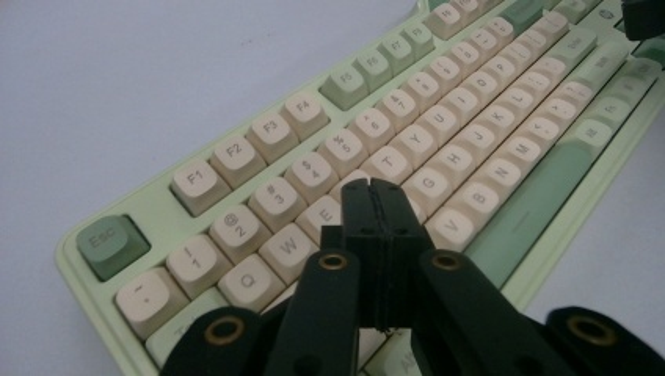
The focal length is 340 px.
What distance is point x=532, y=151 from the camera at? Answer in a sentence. In this image, the depth of point x=532, y=151 is roughly 157 millimetres.
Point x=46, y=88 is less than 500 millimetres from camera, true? yes
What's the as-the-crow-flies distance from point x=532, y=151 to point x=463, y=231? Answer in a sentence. The segment joining point x=532, y=151 and point x=463, y=231 has a length of 58 millimetres.
